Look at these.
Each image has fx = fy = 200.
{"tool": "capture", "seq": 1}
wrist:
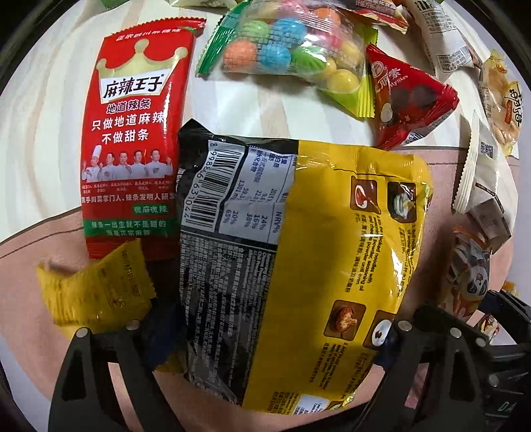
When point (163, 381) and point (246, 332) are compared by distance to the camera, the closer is point (246, 332).
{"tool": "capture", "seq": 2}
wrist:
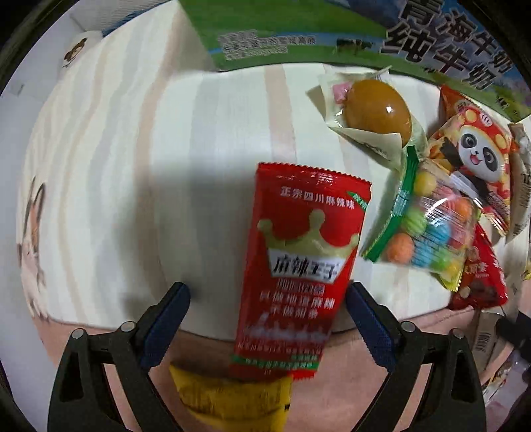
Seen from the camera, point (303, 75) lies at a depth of 125 mm.
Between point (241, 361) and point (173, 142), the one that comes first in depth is point (241, 361).
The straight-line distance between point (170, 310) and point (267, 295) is 49 mm.
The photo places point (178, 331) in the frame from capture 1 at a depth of 76 mm.
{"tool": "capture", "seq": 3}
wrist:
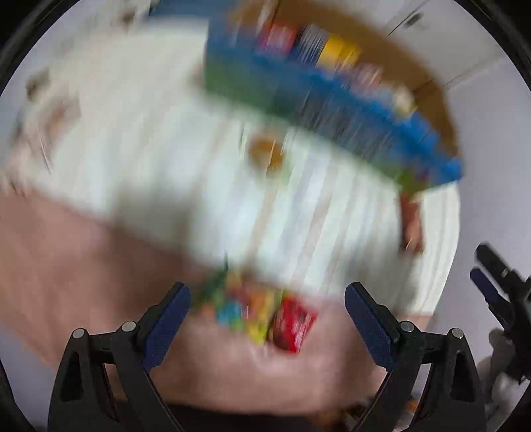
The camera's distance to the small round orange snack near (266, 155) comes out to 205 mm.
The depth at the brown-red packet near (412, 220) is 250 mm.
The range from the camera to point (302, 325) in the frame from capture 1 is 70 mm.
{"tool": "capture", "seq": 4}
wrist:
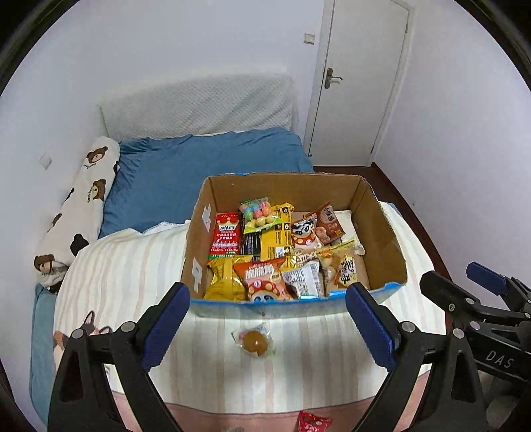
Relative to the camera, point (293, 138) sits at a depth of 1626 mm.
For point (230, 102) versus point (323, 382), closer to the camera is point (323, 382).
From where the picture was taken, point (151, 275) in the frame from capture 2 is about 119 mm away.
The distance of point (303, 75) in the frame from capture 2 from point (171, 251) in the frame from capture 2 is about 160 mm.
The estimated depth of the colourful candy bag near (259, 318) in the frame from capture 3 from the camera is 205 mm.
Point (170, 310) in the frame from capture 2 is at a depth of 85 mm.
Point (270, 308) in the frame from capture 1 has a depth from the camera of 73 mm.
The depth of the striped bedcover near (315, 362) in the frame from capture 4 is 285 mm.
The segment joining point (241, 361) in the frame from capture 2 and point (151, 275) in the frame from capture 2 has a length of 79 mm.
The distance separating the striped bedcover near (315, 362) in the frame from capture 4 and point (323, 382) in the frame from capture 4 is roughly 40 mm.
